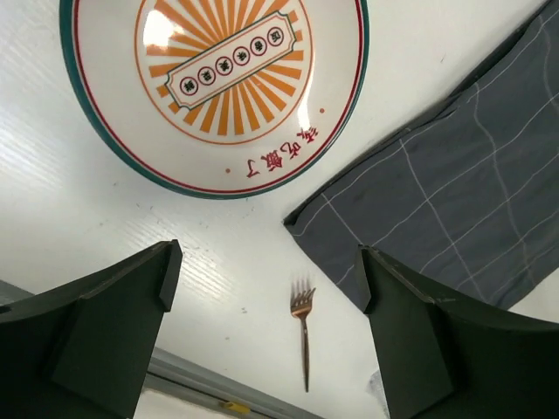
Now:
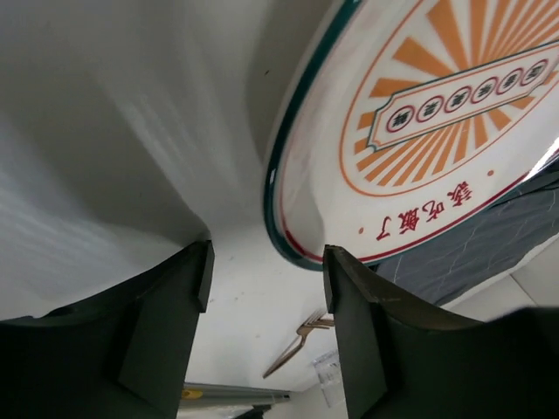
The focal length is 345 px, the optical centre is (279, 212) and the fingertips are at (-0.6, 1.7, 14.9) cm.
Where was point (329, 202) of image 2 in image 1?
[185, 151]
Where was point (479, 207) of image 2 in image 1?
[329, 138]
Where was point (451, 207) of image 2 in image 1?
[306, 144]
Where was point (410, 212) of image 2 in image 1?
[270, 154]
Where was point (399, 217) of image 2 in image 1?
[262, 159]
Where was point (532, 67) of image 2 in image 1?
[269, 34]
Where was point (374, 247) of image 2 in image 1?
[248, 182]
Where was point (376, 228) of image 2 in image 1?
[242, 168]
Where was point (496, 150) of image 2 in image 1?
[314, 93]
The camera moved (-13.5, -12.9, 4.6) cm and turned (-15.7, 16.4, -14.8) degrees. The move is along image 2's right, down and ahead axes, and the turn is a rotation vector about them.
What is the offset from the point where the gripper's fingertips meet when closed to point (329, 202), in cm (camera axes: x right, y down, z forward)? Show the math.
In image 1: (185, 151)
Lens distortion: small
Without the rotation = (185, 151) rotated by (15.7, -16.4, 14.8) degrees = (88, -14)
Parallax in x = 88 − 329 = -241 px
Pixels from centre = 88 − 279 = -191 px
Depth = (focal length × move right − pixels from centre × move ahead) ÷ parallax = (345 × (-13.5) − (-191) × 4.6) ÷ (-241) = (-4657.5 − (-878.6)) ÷ (-241) = -3778.9 ÷ (-241) = 15.7 cm
Right of the camera = (x − centre x) × depth ÷ focal length = (329 − 279) × 15.7 ÷ 345 = 2.3 cm
Down from the camera = (y − centre y) × depth ÷ focal length = (202 − 212) × 15.7 ÷ 345 = -0.5 cm
Offset = (right, down, depth) − fingertips = (2.3, -0.5, 15.7) − (-0.6, 1.7, 14.9) = (2.9, -2.2, 0.8) cm
Between the fingers? no
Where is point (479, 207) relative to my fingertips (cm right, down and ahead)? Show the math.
In image 1: (329, 138)
Lens distortion: small
Without the rotation = (329, 138) rotated by (15.7, -16.4, 14.8) degrees = (262, 36)
Parallax in x = 262 − 479 = -217 px
Pixels from centre = 262 − 279 = -17 px
Depth = (focal length × move right − pixels from centre × move ahead) ÷ parallax = (345 × (-13.5) − (-17) × 4.6) ÷ (-217) = (-4657.5 − (-78.2)) ÷ (-217) = -4579.3 ÷ (-217) = 21.1 cm
Right of the camera ≈ 12.4 cm
Down from the camera ≈ -0.3 cm
Offset = (right, down, depth) − fingertips = (12.4, -0.3, 21.1) − (-0.6, 1.7, 14.9) = (13.0, -2.0, 6.2) cm
Between the fingers? no
